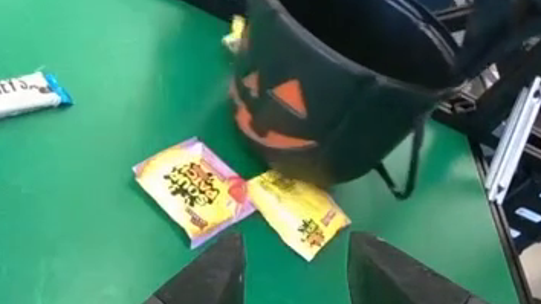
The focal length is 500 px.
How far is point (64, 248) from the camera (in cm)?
30.3
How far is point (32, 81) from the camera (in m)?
0.361
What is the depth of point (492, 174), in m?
0.580
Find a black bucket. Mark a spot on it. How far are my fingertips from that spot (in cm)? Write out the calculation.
Where the fingertips would meet: at (302, 257), depth ≈ 11.0 cm
Black bucket: at (343, 77), depth ≈ 32.2 cm
Ahead = object depth - fingertip depth = 32.2 - 11.0 = 21.2 cm
Right of the fingertips ≈ 4.6 cm
Down from the fingertips ≈ -8.0 cm
Distance = √(ahead² + right² + down²) = √(21.2² + 4.6² + (-8.0)²) = 23.1 cm
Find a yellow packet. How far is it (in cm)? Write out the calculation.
Position in the image: (300, 210)
Opposite edges: (263, 173), (328, 241)
Span in the image = √((328 - 263)² + (241 - 173)²) = 94 px
True span ≈ 7.6 cm
Depth = focal length × true span / span in the image = 500 × 7.6 / 94 = 40.4 cm
